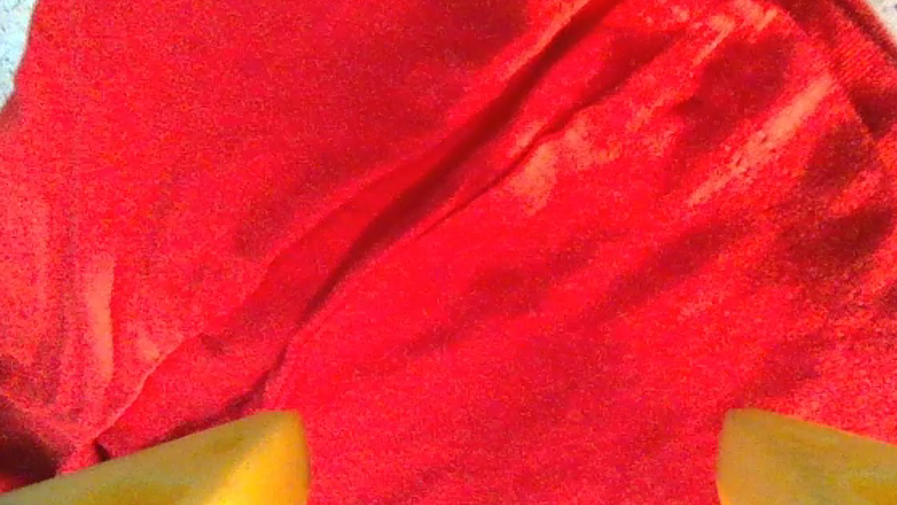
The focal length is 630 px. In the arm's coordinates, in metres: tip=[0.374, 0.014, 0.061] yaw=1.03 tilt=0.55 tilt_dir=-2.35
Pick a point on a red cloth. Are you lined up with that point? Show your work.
Red cloth: pixel (494, 145)
Going straight down, the gripper lands at: (626, 310)
Offset right in the image: about -0.030 m
Offset up in the image: about 0.032 m
Image right, in the arm's axes = (cos(yaw), sin(yaw)) = (cos(1.03), sin(1.03)) = (0.515, 0.857)
Image up, in the arm's axes = (-sin(yaw), cos(yaw)) = (-0.857, 0.515)
Move = offset right * image right + offset up * image up = -0.030 * (0.515, 0.857) + 0.032 * (-0.857, 0.515) = (-0.043, -0.009) m
Target = tip + move = (0.374, 0.014) + (-0.043, -0.009) = (0.331, 0.005) m
Distance to move = sqrt((-0.043)^2 + (-0.009)^2) = 0.044 m
Lined up (within 0.02 m)? 0.044 >= 0.02, so no
